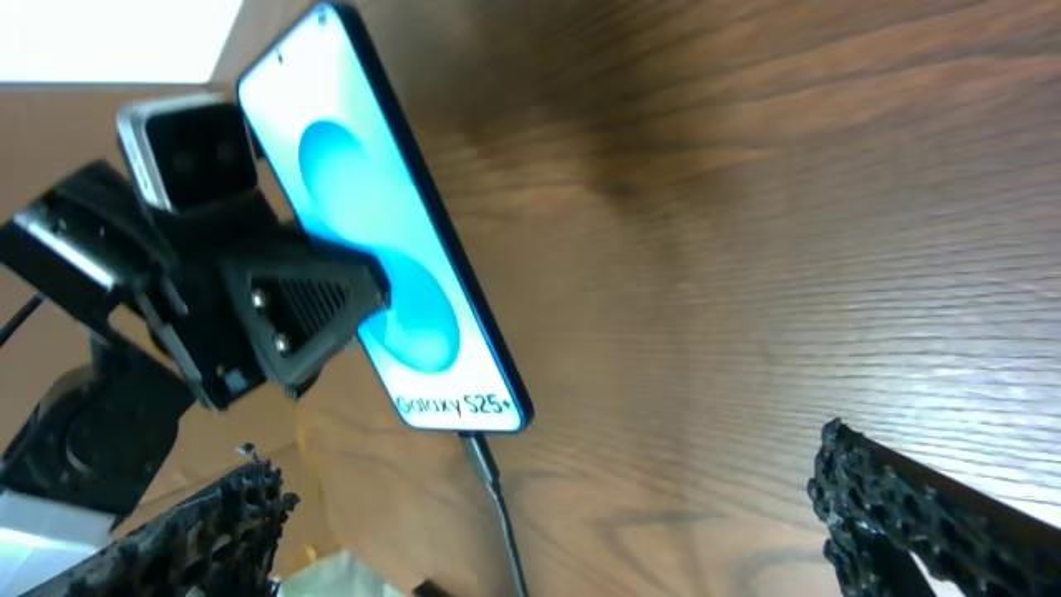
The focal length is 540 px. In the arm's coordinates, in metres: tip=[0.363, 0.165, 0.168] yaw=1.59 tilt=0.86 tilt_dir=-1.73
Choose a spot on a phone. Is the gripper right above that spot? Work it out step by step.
Phone: pixel (319, 101)
Going straight down, the gripper lands at: (876, 300)
Offset right in the picture ≈ -0.126 m
Offset up in the picture ≈ 0.071 m
Picture right, in the arm's axes = (cos(yaw), sin(yaw)) = (cos(1.59), sin(1.59)) = (-0.019, 1.000)
Picture up, in the arm's axes = (-sin(yaw), cos(yaw)) = (-1.000, -0.019)
Move = offset right × picture right + offset up × picture up = -0.126 × (-0.019, 1.000) + 0.071 × (-1.000, -0.019) = (-0.069, -0.127) m
New position = tip + move = (0.363, 0.165) + (-0.069, -0.127) = (0.294, 0.038) m
Distance to move = √((-0.069)² + (-0.127)²) = 0.145 m
Lined up (within 0.02 m)? 0.145 ≥ 0.02, so no
